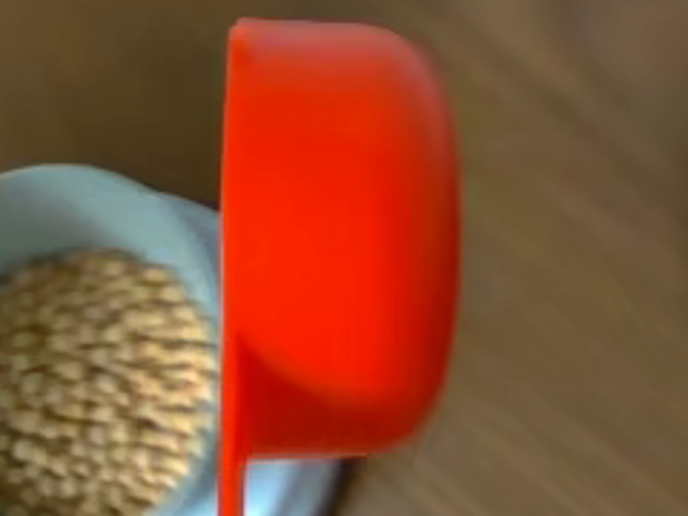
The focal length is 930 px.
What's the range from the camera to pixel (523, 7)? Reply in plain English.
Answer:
Pixel (523, 7) appears at a camera distance of 345 millimetres.
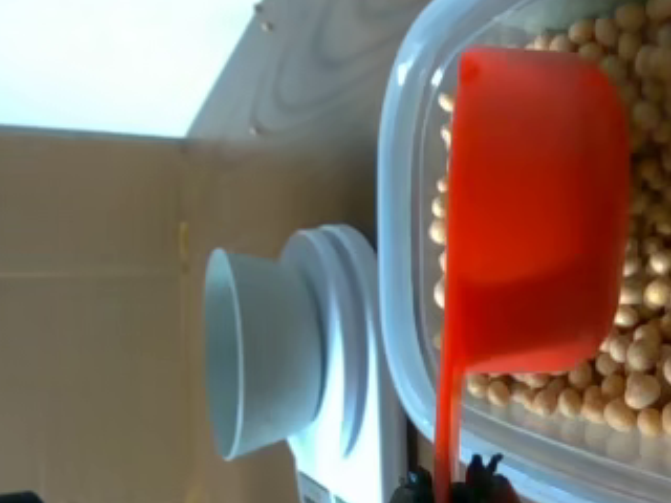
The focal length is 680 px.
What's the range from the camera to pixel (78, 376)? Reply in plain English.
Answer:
Pixel (78, 376) appears at a camera distance of 1112 millimetres.
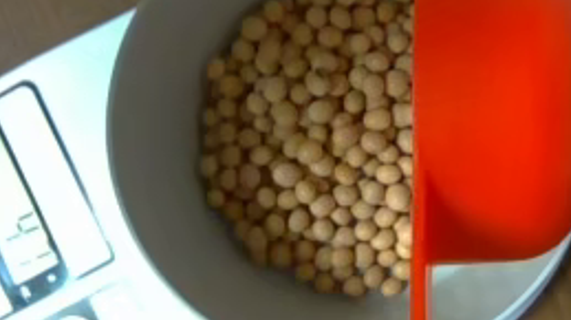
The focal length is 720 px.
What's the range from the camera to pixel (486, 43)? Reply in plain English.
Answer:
Pixel (486, 43) appears at a camera distance of 107 millimetres.
